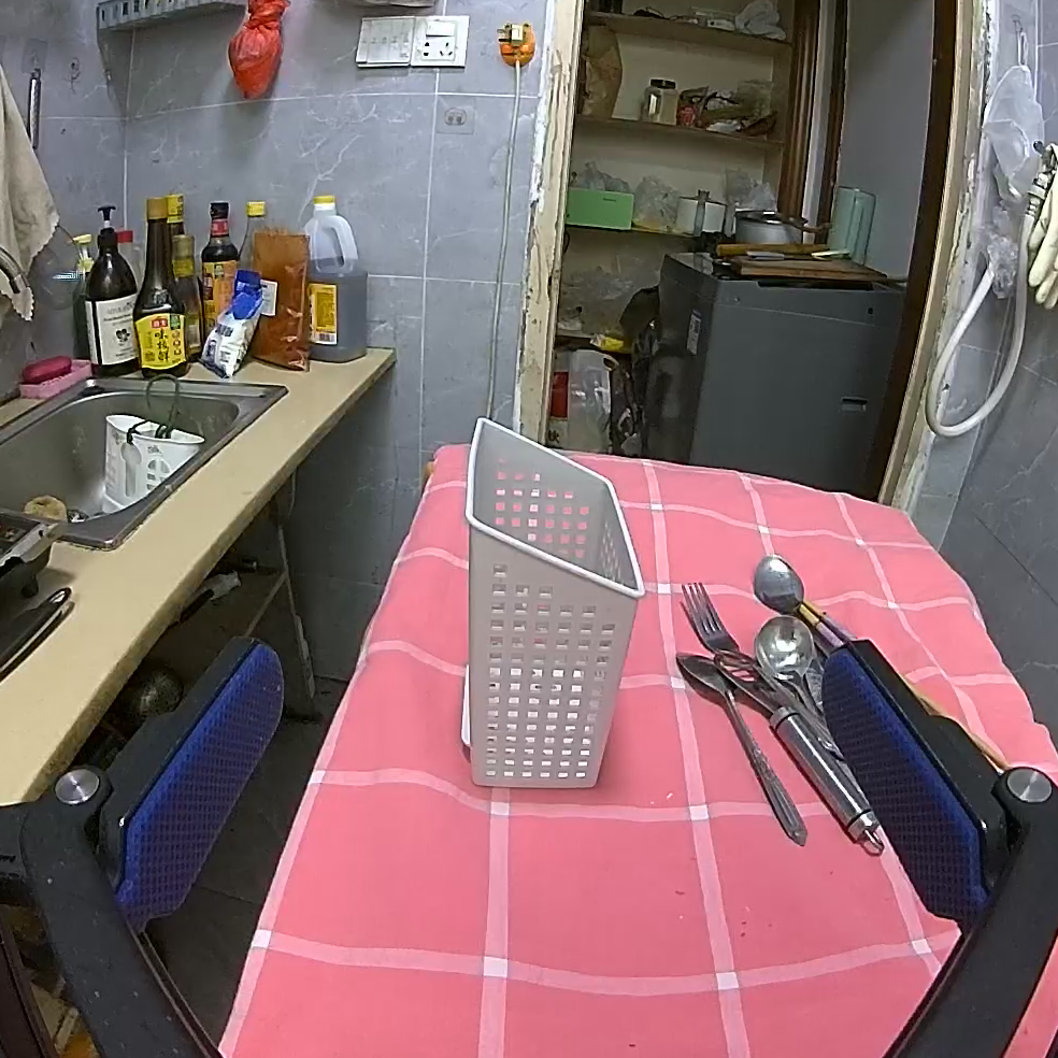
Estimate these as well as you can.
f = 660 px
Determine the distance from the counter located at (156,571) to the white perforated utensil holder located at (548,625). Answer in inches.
13.9 inches
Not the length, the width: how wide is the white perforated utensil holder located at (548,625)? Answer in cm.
7.1 centimeters
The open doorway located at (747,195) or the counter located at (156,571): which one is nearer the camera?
The counter
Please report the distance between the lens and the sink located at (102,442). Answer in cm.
78.0 centimeters
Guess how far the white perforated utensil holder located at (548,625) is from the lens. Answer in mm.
277 millimeters
